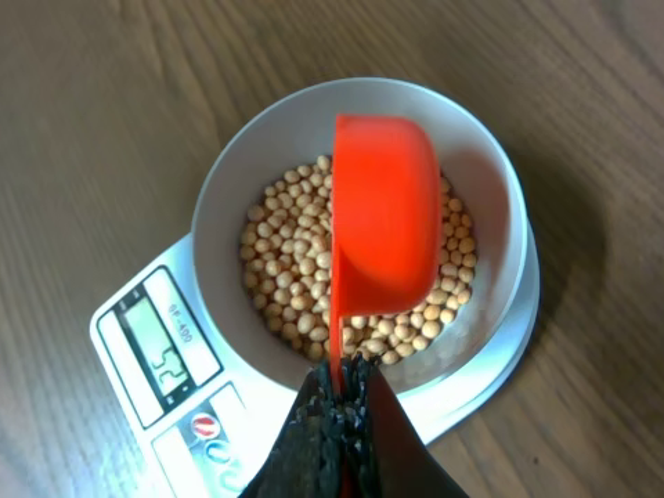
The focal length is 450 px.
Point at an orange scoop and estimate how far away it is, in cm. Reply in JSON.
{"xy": [386, 174], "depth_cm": 11.8}
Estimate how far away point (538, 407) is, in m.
0.207
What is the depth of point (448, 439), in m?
0.211
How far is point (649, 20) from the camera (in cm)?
24.2
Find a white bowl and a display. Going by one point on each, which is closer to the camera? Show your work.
White bowl: at (285, 137), depth ≈ 18.8 cm
Display: at (150, 334), depth ≈ 23.7 cm
Compare the depths: 18.8 < 23.7
Closer to the camera: white bowl
